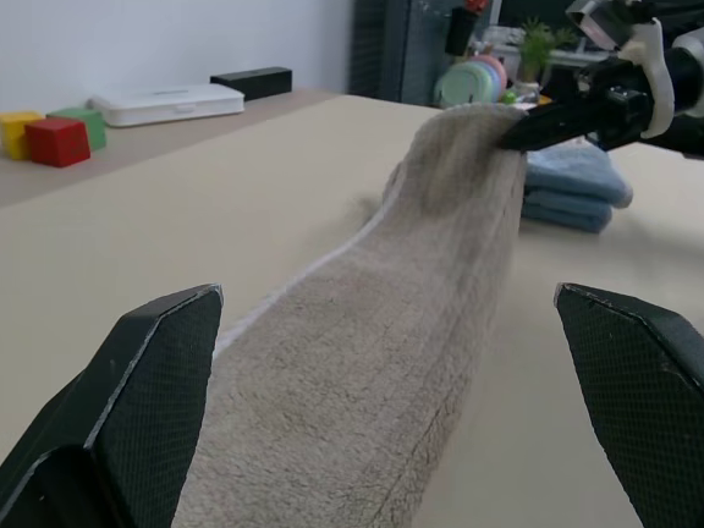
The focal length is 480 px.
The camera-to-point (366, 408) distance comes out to 20.8 centimetres.
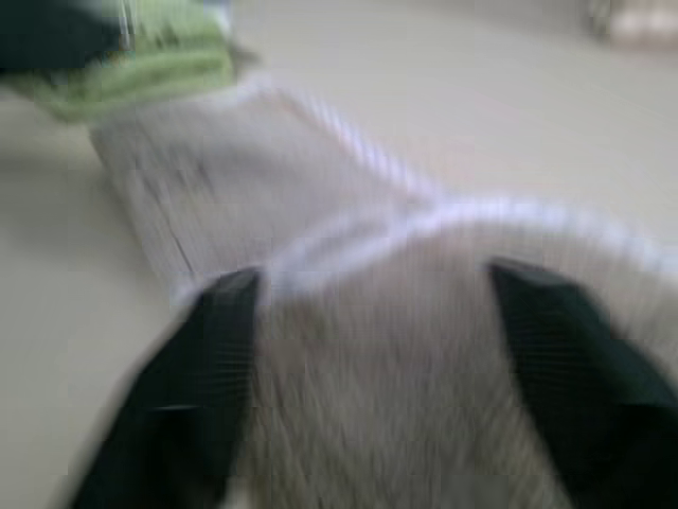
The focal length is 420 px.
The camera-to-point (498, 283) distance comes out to 9.5 centimetres.
